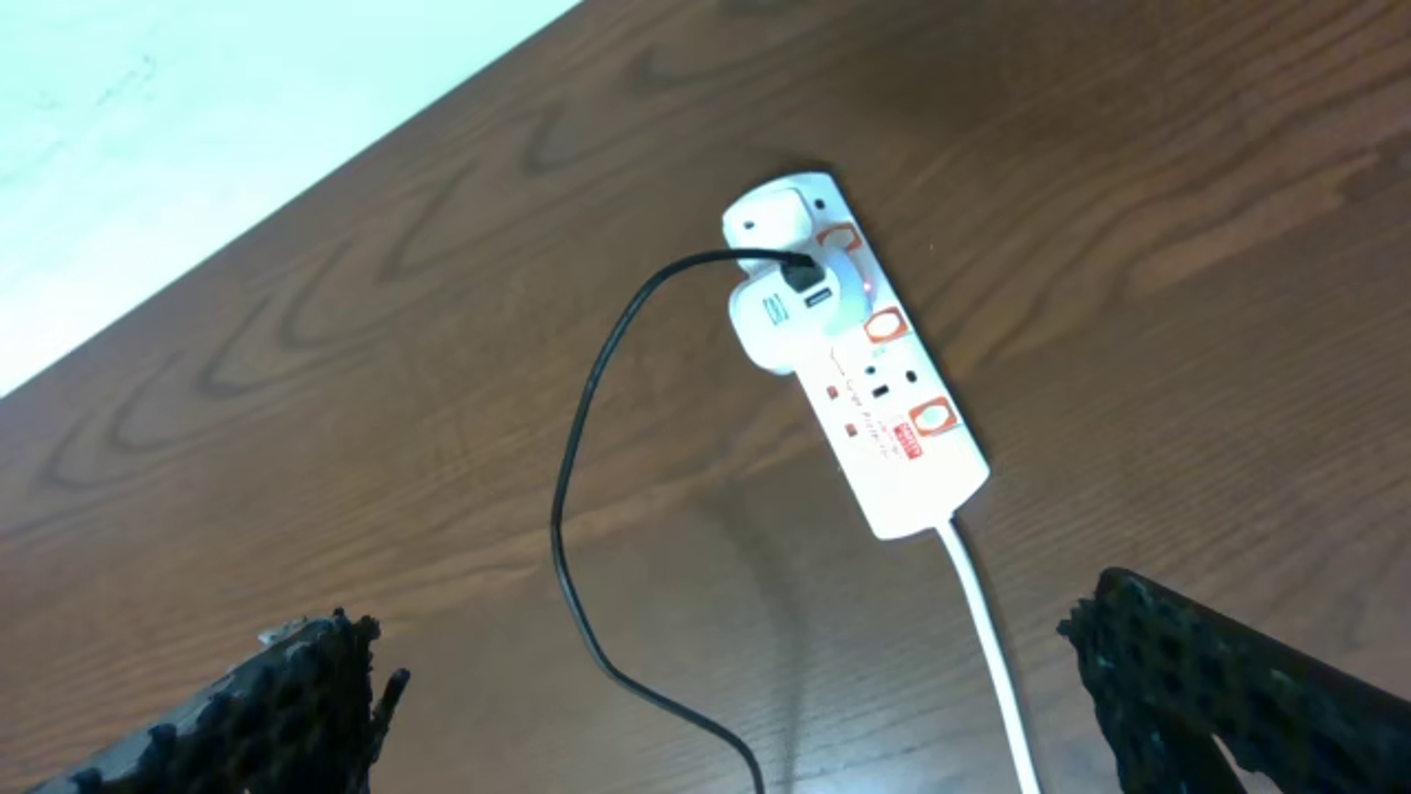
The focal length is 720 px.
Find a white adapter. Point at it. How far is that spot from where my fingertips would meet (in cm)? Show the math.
Where the fingertips would meet: at (697, 656), depth: about 9.5 cm
White adapter: at (825, 329), depth: about 35.6 cm
Forward = object depth - fingertip depth = 35.6 - 9.5 = 26.1 cm
Right of the fingertips: about 6.3 cm
Down from the fingertips: about -6.7 cm
Straight-line distance = sqrt(forward^2 + right^2 + down^2) = sqrt(26.1^2 + 6.3^2 + (-6.7)^2) = 27.7 cm
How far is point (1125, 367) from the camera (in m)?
0.360
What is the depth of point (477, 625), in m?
0.461
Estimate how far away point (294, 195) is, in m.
0.568
